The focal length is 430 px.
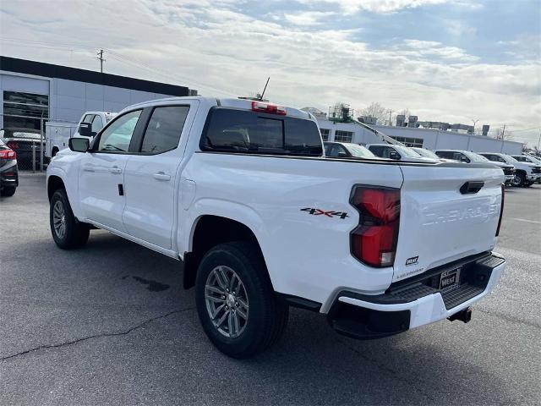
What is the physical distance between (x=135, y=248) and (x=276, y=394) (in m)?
3.94

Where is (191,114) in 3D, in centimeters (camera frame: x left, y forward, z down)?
(71, 391, -80)

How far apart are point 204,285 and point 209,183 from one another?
822 mm

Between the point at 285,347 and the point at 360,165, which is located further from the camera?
the point at 285,347

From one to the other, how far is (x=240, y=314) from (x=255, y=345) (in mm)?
265

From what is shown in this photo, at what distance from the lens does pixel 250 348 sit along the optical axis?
3.09m

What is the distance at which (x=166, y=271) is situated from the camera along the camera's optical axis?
5293 millimetres

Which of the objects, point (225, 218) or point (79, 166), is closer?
point (225, 218)

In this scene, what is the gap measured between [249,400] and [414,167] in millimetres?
1789

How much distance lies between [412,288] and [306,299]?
656 mm

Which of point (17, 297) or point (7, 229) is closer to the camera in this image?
point (17, 297)

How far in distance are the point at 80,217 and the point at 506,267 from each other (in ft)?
19.3

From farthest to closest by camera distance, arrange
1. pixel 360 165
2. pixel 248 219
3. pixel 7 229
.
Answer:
pixel 7 229 → pixel 248 219 → pixel 360 165

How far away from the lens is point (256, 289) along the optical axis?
2.98 metres

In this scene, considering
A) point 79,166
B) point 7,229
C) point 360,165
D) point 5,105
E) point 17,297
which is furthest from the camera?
point 5,105

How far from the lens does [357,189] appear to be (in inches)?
96.4

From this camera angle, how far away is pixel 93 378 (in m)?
2.92

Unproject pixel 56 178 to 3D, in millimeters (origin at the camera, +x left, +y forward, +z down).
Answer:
(2988, 6035, -348)

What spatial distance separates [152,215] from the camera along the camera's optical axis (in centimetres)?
405

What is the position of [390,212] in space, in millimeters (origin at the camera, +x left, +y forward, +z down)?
(-680, 2441, 55)

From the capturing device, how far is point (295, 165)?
279 cm

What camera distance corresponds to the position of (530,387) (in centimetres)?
309

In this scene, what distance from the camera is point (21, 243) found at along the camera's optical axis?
612 centimetres
